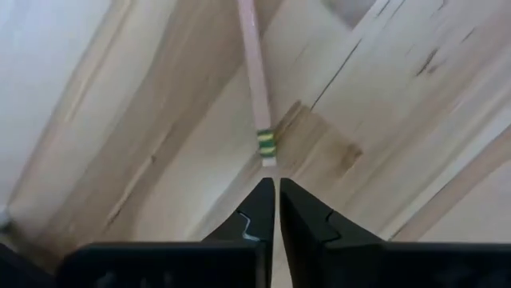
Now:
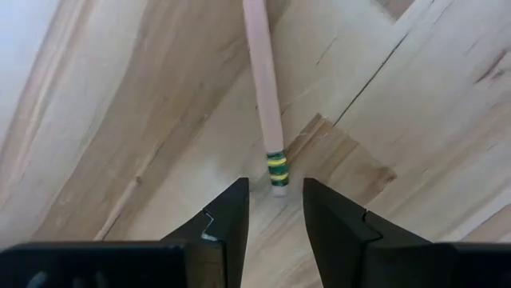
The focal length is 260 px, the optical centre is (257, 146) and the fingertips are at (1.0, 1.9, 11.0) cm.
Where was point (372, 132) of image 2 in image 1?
[341, 115]
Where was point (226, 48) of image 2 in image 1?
[228, 47]
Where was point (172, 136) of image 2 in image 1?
[183, 118]
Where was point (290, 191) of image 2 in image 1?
[277, 164]
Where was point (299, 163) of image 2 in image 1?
[284, 141]
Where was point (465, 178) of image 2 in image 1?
[416, 154]
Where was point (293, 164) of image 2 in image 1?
[279, 141]
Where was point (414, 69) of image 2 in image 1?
[369, 65]
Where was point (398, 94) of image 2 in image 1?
[359, 85]
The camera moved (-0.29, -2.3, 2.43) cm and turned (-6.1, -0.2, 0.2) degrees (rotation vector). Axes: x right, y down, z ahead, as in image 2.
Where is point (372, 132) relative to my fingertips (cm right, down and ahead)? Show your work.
In image 1: (341, 115)
Lens distortion: small
Without the rotation = (341, 115) rotated by (6.1, 0.2, -0.2) degrees = (343, 86)
Disparity in y = 86 - 132 = -46 px
Pixels from centre = 86 - 146 = -60 px
Depth = (focal length * move down - pixels from centre * move ahead) / disparity = (260 * (-2.3) - (-60) * 2.43) / (-46) = (-598 - (-145.8)) / (-46) = -452.2 / (-46) = 9.8 cm
Right of the camera = (x - centre x) * depth / focal length = (372 - 257) * 9.8 / 260 = 4.3 cm
Down from the camera = (y - centre y) * depth / focal length = (132 - 146) * 9.8 / 260 = -0.5 cm
Offset = (right, down, depth) - fingertips = (4.3, -0.5, 9.8) - (1.0, 1.9, 11.0) = (3.3, -2.4, -1.2) cm
Between the fingers? no
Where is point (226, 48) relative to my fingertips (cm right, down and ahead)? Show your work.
In image 1: (228, 47)
Lens distortion: small
Without the rotation = (228, 47) rotated by (6.1, 0.2, -0.2) degrees = (227, 14)
Disparity in y = 14 - 48 = -34 px
Pixels from centre = 14 - 146 = -132 px
Depth = (focal length * move down - pixels from centre * move ahead) / disparity = (260 * (-2.3) - (-132) * 2.43) / (-34) = (-598 - (-320.76)) / (-34) = -277.24 / (-34) = 8.2 cm
Right of the camera = (x - centre x) * depth / focal length = (226 - 257) * 8.2 / 260 = -1.0 cm
Down from the camera = (y - centre y) * depth / focal length = (48 - 146) * 8.2 / 260 = -3.1 cm
Offset = (right, down, depth) - fingertips = (-1.0, -3.1, 8.2) - (1.0, 1.9, 11.0) = (-2.0, -5.0, -2.8) cm
Between the fingers? no
